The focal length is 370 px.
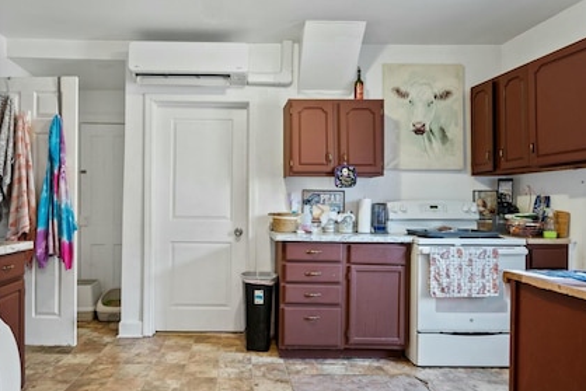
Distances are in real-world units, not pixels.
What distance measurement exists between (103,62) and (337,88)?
201 centimetres

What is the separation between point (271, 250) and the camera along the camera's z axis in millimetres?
3198

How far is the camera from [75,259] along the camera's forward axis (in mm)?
2678

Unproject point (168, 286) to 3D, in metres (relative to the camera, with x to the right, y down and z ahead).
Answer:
(-1.09, 0.78, 3.14)

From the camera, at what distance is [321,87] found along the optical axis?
127 inches

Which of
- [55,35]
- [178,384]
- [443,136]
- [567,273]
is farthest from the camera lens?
[443,136]

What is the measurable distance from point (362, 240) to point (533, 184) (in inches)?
57.7

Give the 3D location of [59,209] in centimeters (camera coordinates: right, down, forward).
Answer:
(-175, 10, 260)

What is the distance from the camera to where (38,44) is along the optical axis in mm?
2807

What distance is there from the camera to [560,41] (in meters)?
2.90

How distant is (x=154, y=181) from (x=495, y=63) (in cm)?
311

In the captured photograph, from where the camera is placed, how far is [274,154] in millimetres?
3198

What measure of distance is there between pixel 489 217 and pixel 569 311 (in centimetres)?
239

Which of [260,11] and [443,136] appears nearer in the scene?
[260,11]

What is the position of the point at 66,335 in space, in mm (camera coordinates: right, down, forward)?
(-1746, 1075, 2699)

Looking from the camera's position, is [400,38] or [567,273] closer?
[567,273]

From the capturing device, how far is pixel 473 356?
109 inches

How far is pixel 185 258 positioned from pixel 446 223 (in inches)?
87.6

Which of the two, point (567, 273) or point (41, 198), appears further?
point (41, 198)

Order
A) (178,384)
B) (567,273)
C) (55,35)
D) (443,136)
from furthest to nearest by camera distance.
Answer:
(443,136), (55,35), (178,384), (567,273)

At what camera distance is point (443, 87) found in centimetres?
338

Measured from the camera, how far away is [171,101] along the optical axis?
3070mm

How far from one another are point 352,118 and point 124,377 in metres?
2.44
